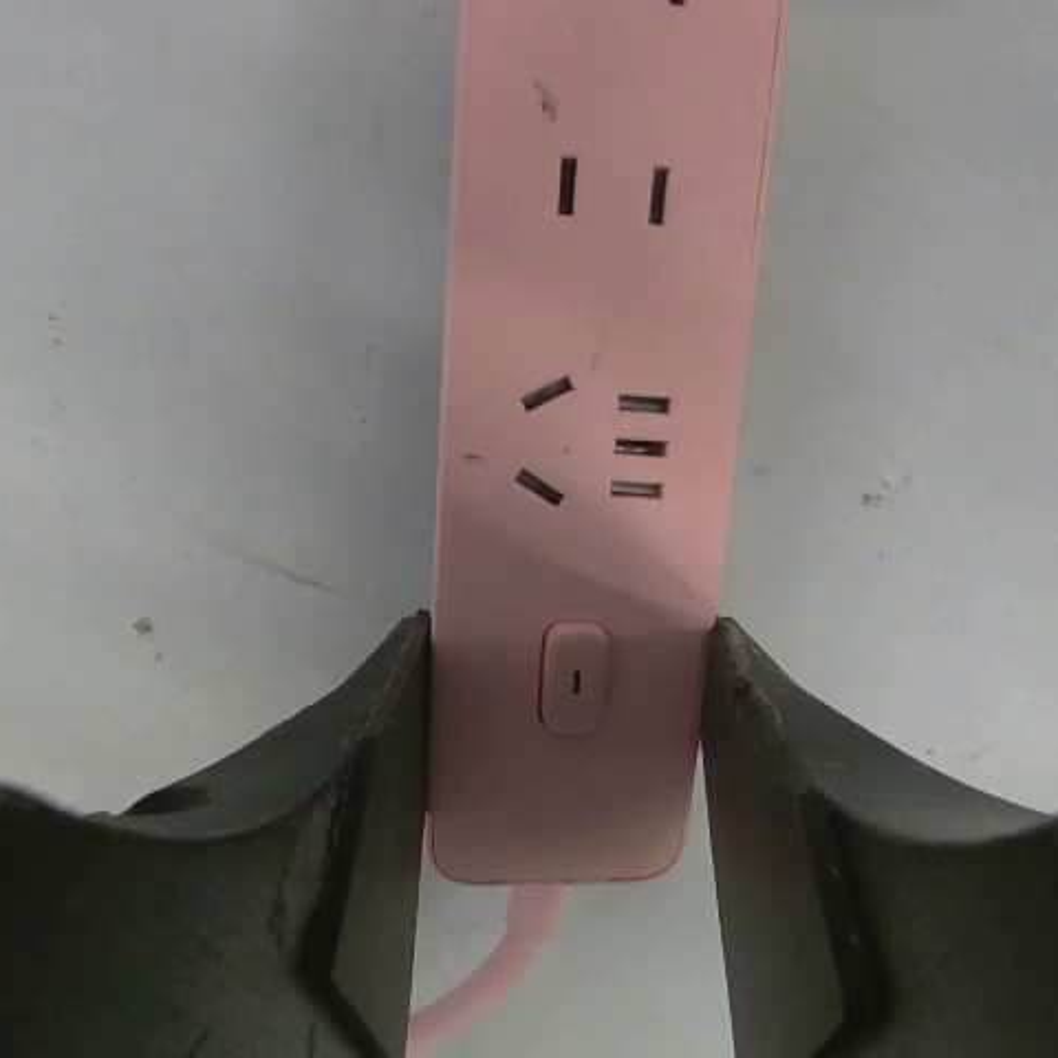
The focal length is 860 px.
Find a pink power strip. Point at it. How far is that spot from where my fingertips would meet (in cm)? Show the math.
Where the fingertips would meet: at (574, 638), depth: about 14.9 cm
Pink power strip: at (613, 115), depth: about 12.1 cm
Forward = object depth - fingertip depth = 12.1 - 14.9 = -2.8 cm
Right of the fingertips: about 0.6 cm
Down from the fingertips: about -7.7 cm
Straight-line distance = sqrt(forward^2 + right^2 + down^2) = sqrt((-2.8)^2 + 0.6^2 + (-7.7)^2) = 8.2 cm
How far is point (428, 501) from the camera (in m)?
0.16
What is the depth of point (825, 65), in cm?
13.8
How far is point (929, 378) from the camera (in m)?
0.15
